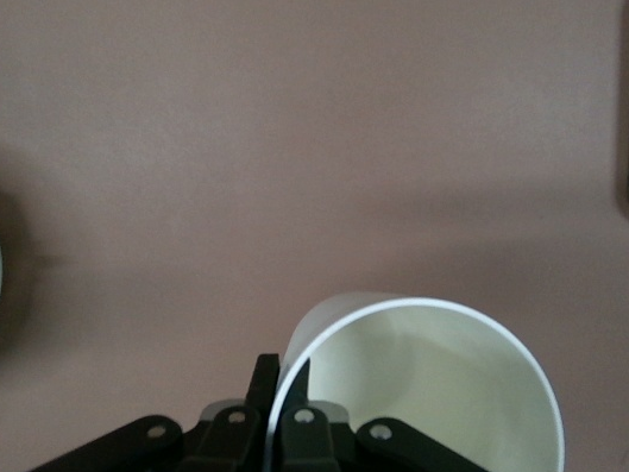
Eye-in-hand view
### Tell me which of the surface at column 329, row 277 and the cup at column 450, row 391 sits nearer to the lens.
The cup at column 450, row 391.

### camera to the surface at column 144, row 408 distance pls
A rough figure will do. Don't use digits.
Forty-five centimetres.

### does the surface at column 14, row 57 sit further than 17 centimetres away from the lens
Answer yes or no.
Yes.

